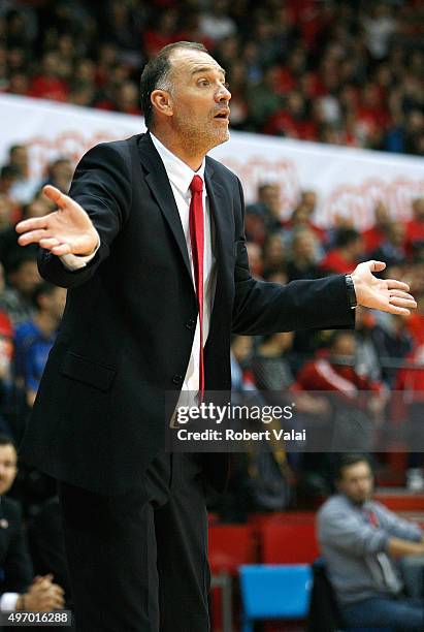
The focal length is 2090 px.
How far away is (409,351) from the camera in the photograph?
55.6 ft

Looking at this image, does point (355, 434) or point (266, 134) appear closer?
point (355, 434)

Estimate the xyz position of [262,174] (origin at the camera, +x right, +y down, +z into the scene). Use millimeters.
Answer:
(454, -1274, 18734)

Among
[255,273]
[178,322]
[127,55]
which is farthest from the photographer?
[127,55]

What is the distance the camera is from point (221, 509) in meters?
12.3

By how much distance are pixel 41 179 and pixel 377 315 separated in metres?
3.44

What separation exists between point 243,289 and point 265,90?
659 inches

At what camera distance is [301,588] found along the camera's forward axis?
11453mm

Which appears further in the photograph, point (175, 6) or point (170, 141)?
point (175, 6)

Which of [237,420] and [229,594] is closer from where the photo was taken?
[237,420]

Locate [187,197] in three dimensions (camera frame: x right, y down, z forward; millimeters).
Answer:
(-64, -305, 5383)

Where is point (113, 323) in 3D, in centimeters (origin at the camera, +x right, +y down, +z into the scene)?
(-23, 2, 499)

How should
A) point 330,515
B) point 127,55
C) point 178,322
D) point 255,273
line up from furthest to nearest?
1. point 127,55
2. point 255,273
3. point 330,515
4. point 178,322

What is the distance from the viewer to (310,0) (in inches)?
1061

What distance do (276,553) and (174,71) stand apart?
6.91 metres

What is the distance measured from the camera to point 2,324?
12.3m

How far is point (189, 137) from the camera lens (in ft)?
17.5

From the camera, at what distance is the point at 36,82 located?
18.3m

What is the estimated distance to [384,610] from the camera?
35.4ft

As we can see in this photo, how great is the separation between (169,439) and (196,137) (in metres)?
0.79

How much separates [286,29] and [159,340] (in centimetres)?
2045

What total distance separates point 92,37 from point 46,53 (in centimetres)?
185

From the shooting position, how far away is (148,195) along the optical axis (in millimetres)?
5180
